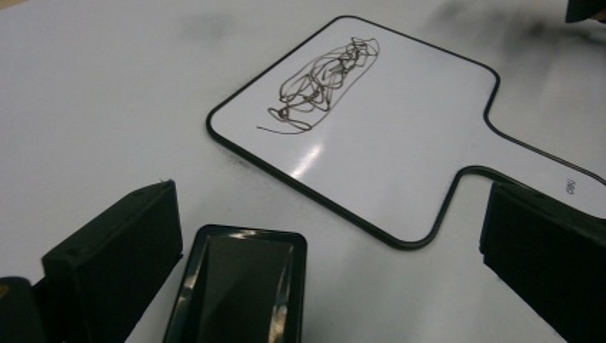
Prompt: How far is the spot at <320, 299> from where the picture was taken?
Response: 5.9 in.

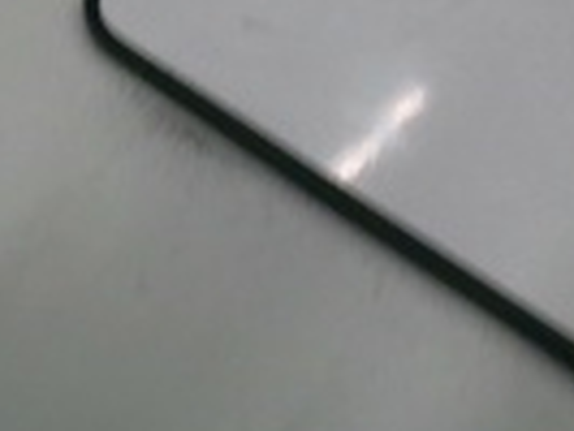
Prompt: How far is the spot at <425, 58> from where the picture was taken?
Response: 7.6 in.

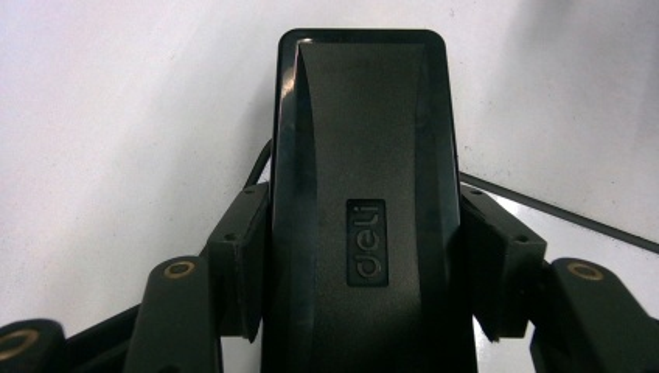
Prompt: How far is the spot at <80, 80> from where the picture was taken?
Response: 5.5 in.

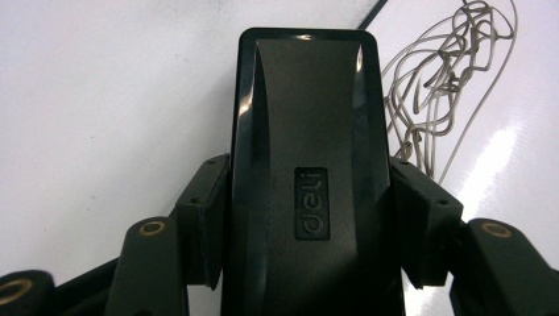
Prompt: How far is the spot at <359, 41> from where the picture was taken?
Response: 3.6 in.

